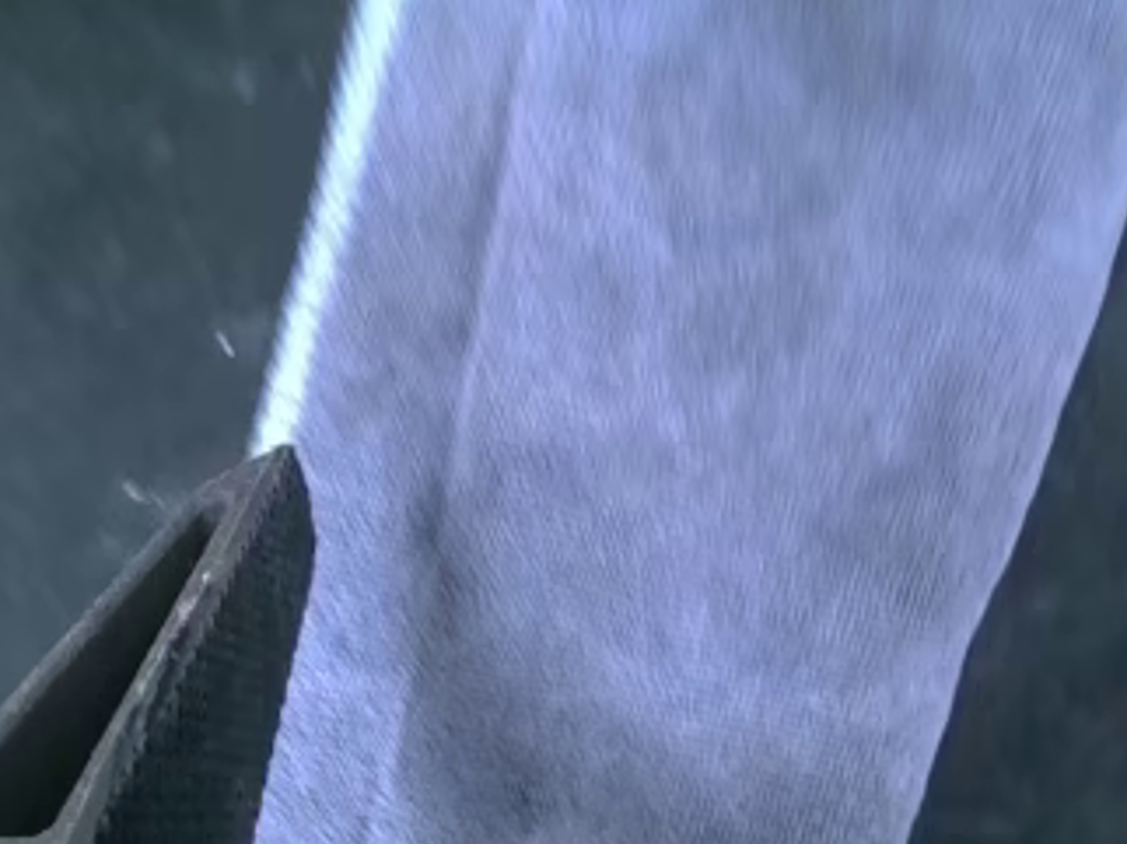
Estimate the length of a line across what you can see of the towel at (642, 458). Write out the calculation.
Real size ≈ 10.6 cm
Opposite edges: (270, 373), (1014, 544)
Size in pixels = √((1014 - 270)² + (544 - 373)²) = 763 px
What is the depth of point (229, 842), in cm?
9.8
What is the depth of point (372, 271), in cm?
15.0
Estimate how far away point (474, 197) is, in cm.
14.2
